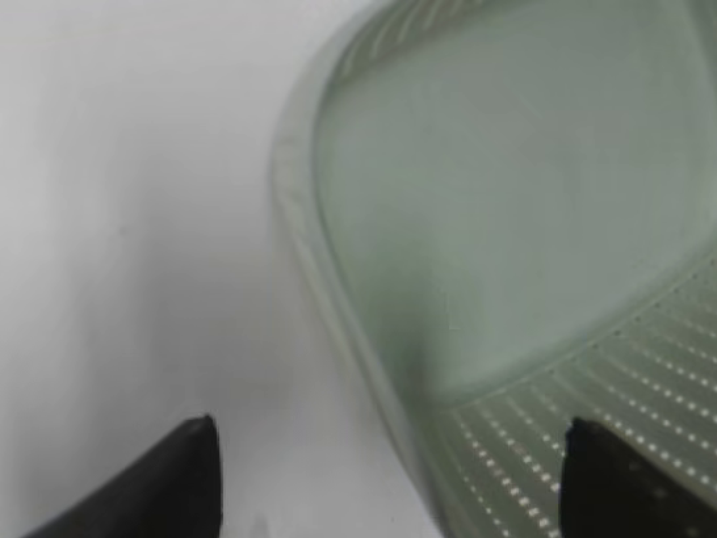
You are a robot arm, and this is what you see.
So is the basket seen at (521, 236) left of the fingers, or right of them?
Right
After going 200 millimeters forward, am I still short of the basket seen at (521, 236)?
Nope
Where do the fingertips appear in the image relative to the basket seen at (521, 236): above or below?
Below
